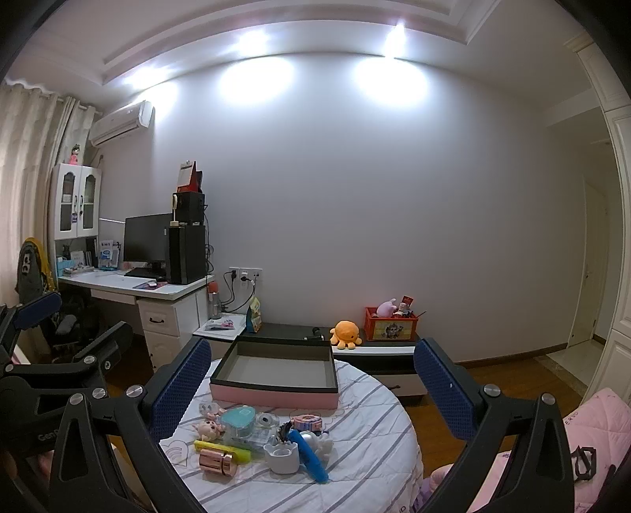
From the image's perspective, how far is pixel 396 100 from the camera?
1402 mm

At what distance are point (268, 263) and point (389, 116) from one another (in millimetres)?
1379

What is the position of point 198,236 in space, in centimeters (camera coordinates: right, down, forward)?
(-74.1, -22.4, 149.2)

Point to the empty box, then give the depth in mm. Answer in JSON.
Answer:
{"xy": [275, 373], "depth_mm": 590}

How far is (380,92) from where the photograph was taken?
4.599 ft

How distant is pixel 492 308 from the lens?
1.585m

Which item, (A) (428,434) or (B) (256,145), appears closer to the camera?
(A) (428,434)

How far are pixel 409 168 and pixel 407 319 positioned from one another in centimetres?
102.1

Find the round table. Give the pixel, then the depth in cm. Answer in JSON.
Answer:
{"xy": [375, 453], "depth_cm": 32.6}

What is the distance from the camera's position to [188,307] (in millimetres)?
1320

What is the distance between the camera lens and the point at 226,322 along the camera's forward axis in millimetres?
1495

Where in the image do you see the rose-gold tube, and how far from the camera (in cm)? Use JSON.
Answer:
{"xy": [218, 462], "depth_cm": 26.1}

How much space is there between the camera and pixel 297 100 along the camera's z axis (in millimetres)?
1458

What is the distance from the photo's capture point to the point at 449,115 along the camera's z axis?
138.1 centimetres

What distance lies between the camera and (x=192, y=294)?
1.389 meters

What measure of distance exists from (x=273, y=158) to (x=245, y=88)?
0.704m

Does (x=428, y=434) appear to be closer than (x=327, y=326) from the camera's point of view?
Yes

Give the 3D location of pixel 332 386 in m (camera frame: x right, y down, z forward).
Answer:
(0.051, 0.266, 0.516)

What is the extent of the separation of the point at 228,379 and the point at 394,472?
1.428 ft

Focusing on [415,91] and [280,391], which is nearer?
[280,391]
